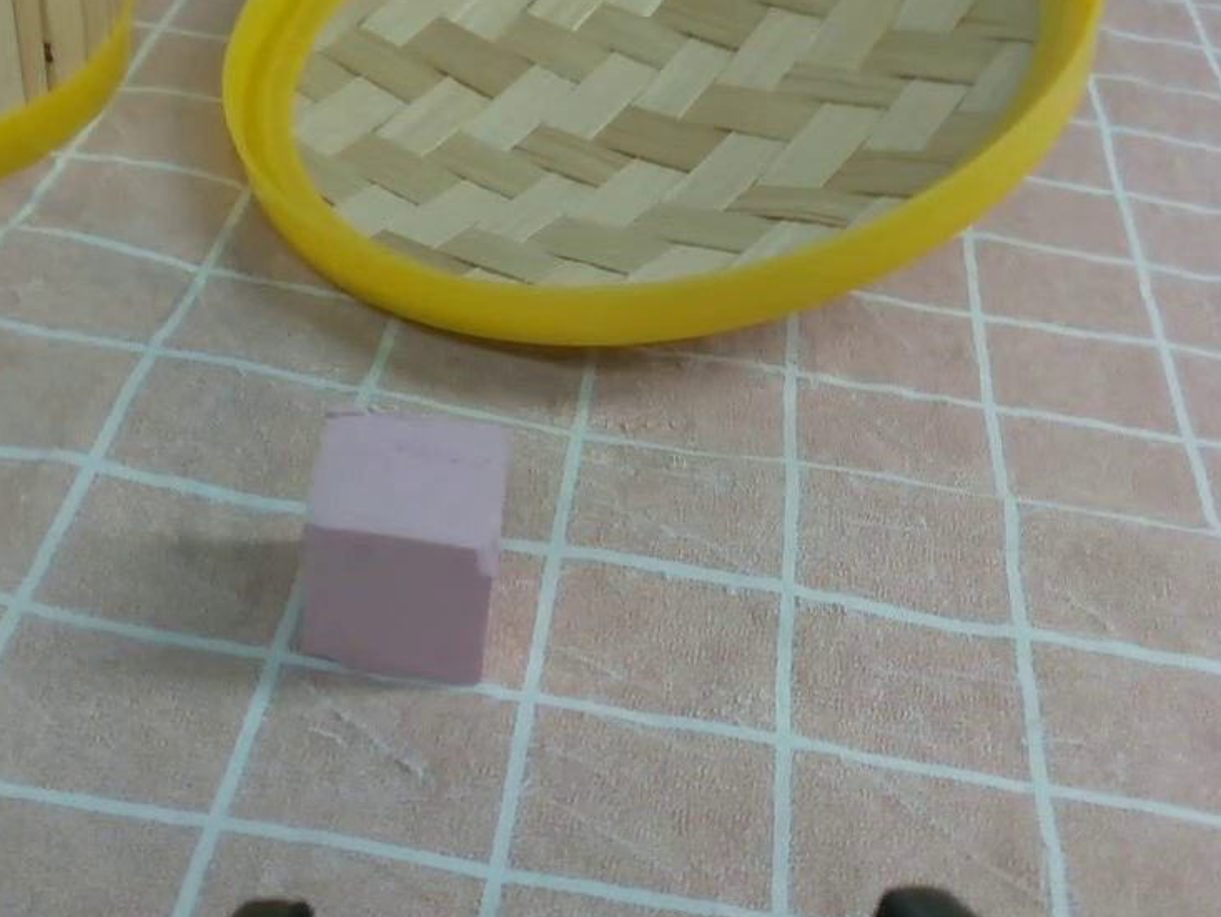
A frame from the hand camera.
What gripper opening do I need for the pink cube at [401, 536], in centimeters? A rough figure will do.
3 centimeters.
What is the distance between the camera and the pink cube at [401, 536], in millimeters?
259 millimeters.
